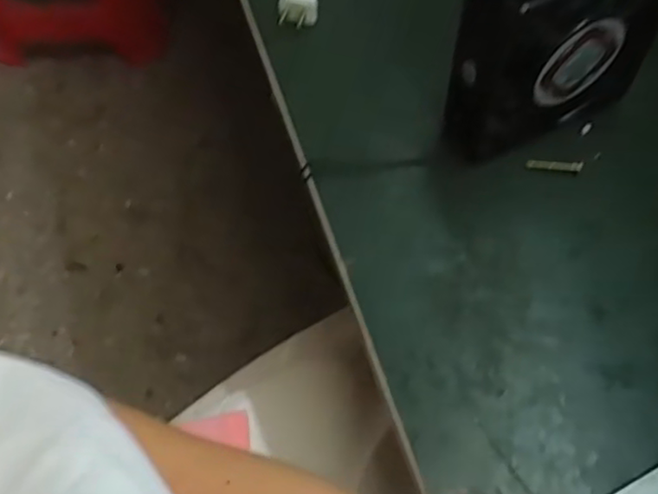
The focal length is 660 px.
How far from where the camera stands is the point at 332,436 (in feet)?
1.55

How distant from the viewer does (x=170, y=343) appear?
3.839 ft

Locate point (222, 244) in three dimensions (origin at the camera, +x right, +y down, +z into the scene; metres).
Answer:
(-0.195, -0.004, 1.239)

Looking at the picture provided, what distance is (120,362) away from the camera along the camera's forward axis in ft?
3.77

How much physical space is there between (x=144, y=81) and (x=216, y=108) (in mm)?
196

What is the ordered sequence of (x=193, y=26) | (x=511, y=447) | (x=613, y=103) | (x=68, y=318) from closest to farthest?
(x=511, y=447) → (x=613, y=103) → (x=68, y=318) → (x=193, y=26)

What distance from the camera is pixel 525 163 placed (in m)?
0.41

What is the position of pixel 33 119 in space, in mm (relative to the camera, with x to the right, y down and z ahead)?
(-618, -268, 1432)

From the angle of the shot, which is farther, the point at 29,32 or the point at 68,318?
the point at 29,32

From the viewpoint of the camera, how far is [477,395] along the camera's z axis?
0.34 meters

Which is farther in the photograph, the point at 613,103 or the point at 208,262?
the point at 208,262

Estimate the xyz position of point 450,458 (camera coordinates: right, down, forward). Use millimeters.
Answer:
(61, 107, 332)

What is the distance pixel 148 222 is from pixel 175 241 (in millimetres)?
65

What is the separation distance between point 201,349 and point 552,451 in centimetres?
89.7

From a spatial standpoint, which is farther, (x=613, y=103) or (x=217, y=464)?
(x=613, y=103)

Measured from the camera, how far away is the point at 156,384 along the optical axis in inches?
44.40

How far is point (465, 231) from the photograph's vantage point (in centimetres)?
39.1

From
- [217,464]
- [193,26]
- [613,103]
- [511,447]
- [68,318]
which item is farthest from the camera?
[193,26]

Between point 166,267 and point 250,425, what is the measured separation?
806 millimetres

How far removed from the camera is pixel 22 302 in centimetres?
120.2

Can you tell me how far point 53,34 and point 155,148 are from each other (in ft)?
1.21

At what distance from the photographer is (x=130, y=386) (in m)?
1.12

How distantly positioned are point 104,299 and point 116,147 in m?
0.34
